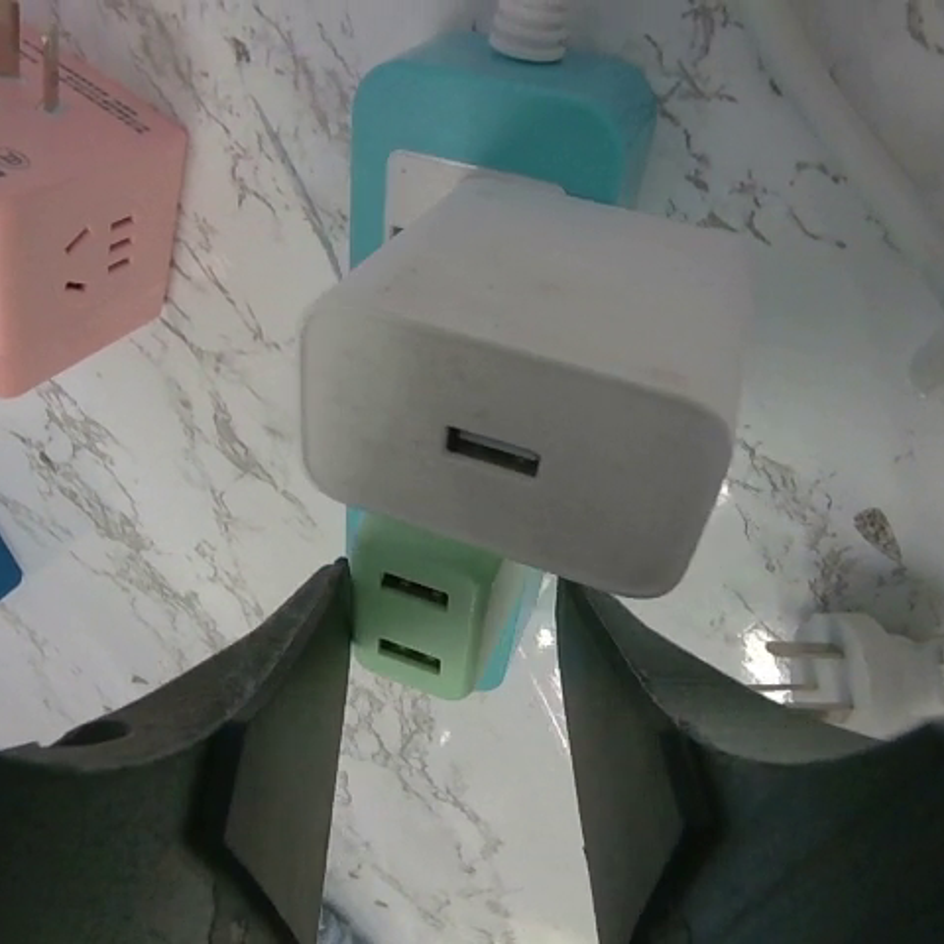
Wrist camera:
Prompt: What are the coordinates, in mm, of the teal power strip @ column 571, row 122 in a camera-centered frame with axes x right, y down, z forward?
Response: (16, -51, 112)

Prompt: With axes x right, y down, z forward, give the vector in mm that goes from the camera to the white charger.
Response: (6, -11, 81)

